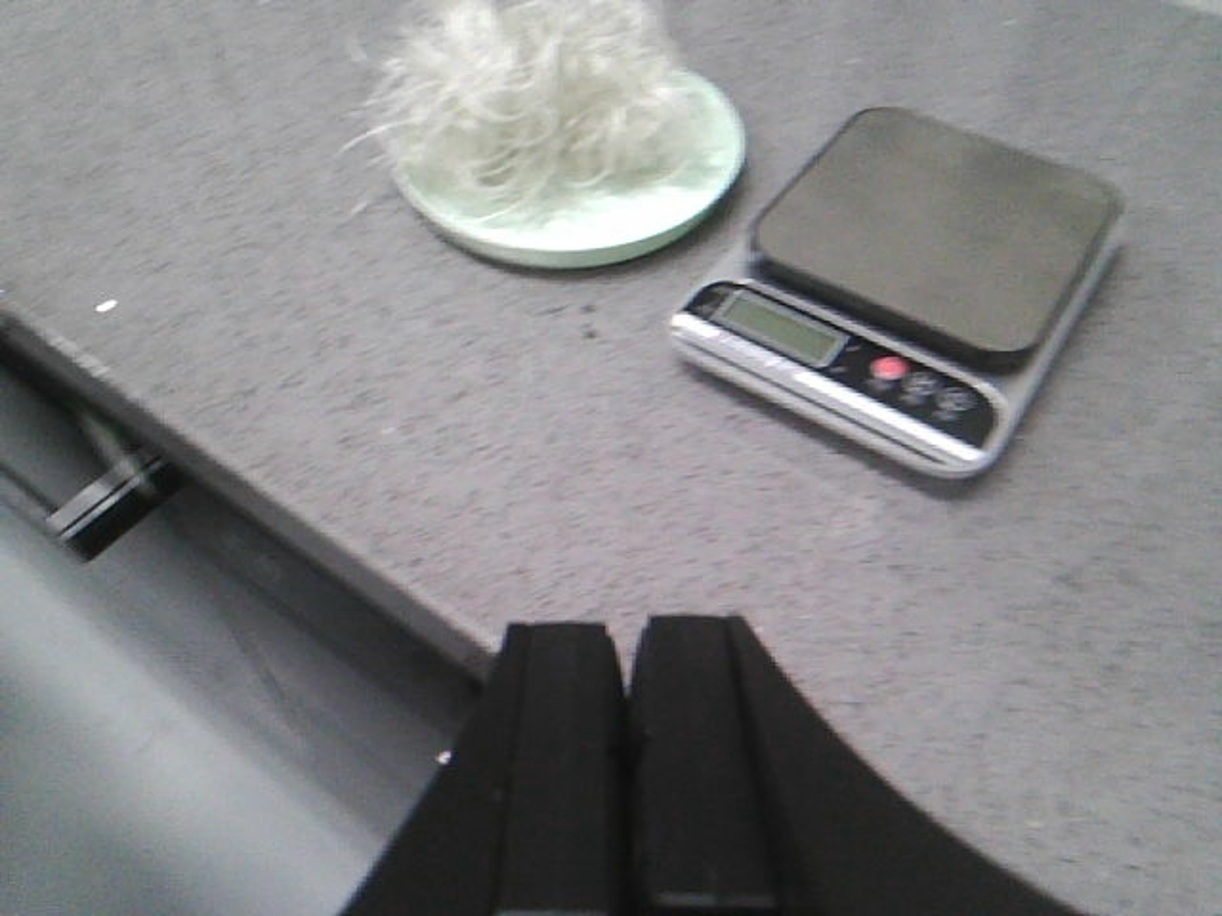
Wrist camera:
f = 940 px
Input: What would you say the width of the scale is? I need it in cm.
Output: 14cm
